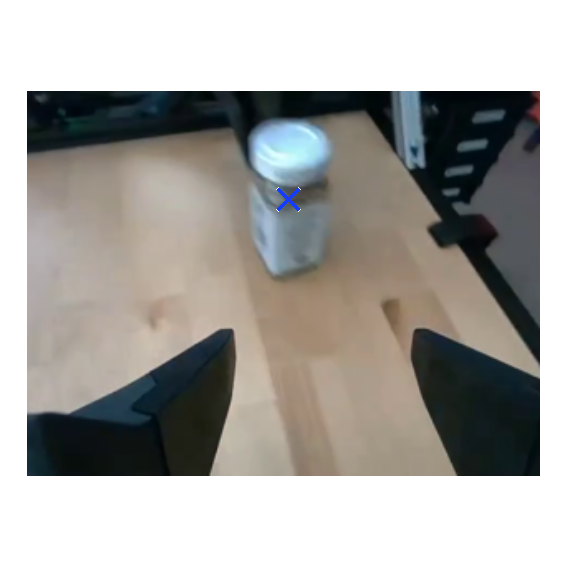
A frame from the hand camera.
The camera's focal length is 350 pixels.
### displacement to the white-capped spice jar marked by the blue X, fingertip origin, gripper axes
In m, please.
The white-capped spice jar marked by the blue X is 0.012 m left, 0.034 m up and 0.124 m forward.

